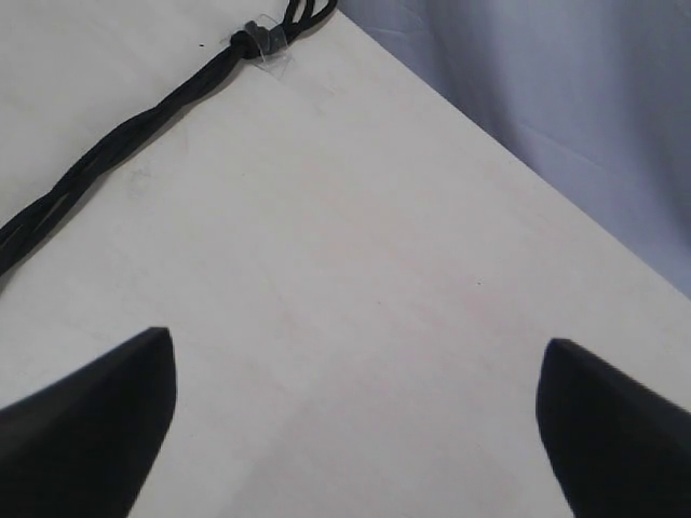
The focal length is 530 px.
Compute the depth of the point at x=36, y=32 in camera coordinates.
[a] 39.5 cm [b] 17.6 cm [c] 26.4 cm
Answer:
a
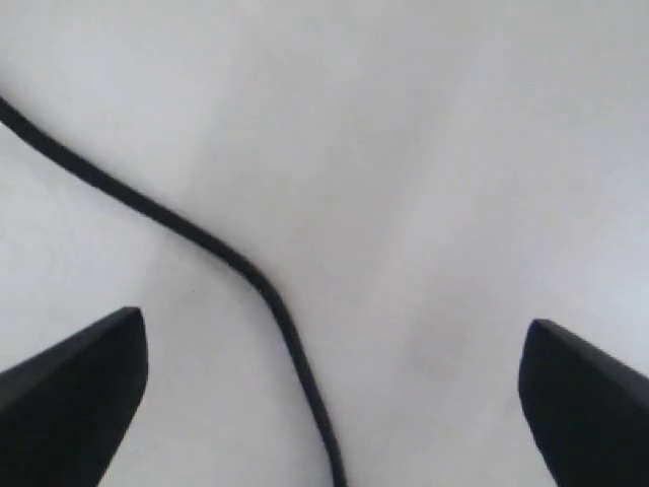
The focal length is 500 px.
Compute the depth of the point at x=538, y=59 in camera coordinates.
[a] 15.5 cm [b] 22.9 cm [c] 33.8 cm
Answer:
b
